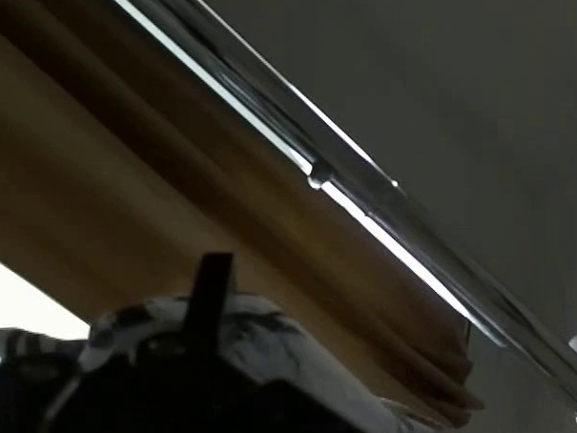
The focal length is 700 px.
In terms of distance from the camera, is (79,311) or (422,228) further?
(79,311)

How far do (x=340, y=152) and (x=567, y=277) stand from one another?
156.0 cm

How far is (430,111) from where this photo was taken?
169.2 cm

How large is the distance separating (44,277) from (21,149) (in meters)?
0.18

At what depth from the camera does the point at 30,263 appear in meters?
0.97

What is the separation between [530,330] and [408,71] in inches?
52.53

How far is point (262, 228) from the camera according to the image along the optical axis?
1161mm

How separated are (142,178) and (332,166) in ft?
2.48

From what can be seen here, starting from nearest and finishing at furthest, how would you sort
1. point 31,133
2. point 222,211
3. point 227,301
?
1. point 227,301
2. point 31,133
3. point 222,211

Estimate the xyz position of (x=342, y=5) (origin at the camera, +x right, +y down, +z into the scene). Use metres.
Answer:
(0.120, -0.469, 1.533)

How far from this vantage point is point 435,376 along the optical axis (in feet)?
4.19

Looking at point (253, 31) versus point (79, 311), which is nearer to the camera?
point (79, 311)

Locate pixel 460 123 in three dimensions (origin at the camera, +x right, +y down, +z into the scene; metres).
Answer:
(0.421, -0.229, 1.708)

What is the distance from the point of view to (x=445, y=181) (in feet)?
5.46

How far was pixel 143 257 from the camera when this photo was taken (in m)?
1.05

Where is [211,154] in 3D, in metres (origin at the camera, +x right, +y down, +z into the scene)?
(-0.129, -0.105, 1.160)

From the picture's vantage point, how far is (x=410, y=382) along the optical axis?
4.265ft

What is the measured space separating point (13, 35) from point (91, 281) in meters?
0.37

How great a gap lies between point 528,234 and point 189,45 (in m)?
1.65

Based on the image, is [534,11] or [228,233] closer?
[228,233]

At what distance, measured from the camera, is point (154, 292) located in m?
1.07

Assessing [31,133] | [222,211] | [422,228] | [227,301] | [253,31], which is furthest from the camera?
[253,31]

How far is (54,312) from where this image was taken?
3.437 feet
